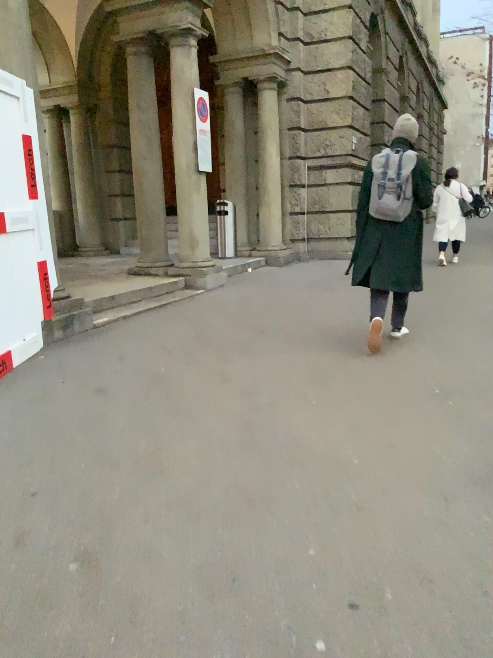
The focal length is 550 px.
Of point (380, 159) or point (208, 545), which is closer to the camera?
point (208, 545)

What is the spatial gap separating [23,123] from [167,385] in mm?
2351

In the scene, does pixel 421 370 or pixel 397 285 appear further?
pixel 397 285

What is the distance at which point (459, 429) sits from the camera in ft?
9.43

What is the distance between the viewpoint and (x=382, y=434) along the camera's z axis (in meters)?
2.82

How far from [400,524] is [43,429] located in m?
1.91

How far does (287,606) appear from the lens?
164 centimetres

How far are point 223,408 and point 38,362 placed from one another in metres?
1.74

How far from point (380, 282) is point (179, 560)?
2.89 metres

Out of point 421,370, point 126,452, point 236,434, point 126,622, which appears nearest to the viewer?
point 126,622

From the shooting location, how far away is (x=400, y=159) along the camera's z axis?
4074 millimetres

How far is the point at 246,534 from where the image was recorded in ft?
6.52

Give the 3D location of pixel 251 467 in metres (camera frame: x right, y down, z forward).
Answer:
(0.03, 0.67, 2.49)

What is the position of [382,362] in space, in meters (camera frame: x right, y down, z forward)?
(1.01, 0.30, 4.03)

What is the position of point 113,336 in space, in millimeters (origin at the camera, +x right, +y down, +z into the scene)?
(-1174, 132, 4836)

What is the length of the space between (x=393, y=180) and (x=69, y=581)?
345cm

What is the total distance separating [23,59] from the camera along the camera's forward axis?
187 inches

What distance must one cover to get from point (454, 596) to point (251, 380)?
2.13m

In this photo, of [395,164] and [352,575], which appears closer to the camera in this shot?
[352,575]

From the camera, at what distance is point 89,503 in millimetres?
2203

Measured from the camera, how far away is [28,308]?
4293 mm

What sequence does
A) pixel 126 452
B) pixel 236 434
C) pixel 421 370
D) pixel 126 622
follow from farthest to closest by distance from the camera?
pixel 421 370
pixel 236 434
pixel 126 452
pixel 126 622

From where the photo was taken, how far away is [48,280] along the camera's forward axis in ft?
15.1
